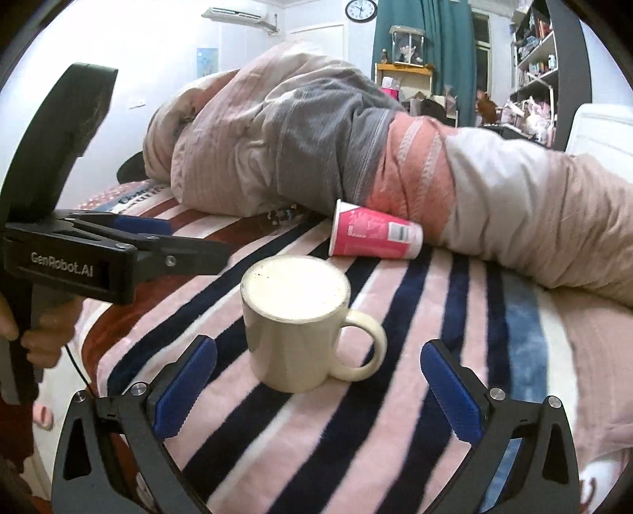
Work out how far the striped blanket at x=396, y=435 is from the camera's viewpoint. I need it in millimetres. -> The depth is 155 millimetres.
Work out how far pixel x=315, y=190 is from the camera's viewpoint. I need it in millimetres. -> The depth is 370 millimetres.
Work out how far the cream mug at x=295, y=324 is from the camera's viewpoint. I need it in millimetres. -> The depth is 149 millimetres.
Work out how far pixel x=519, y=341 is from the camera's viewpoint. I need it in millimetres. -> The depth is 213 millimetres.
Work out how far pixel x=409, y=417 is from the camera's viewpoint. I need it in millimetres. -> The depth is 167 millimetres.
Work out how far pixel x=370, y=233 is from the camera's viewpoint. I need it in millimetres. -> The depth is 316 millimetres.
